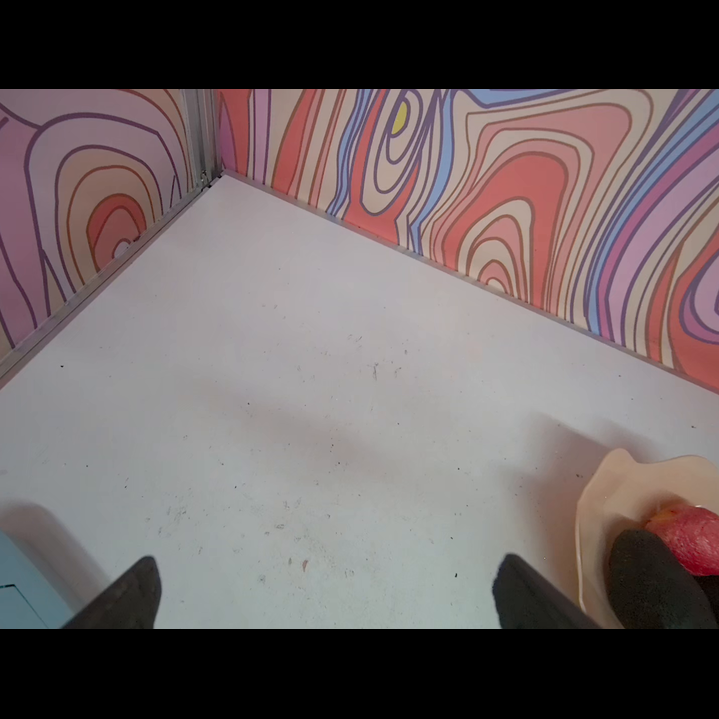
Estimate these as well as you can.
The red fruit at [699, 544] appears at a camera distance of 283 mm.
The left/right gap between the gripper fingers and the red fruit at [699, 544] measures 319 mm to the right.
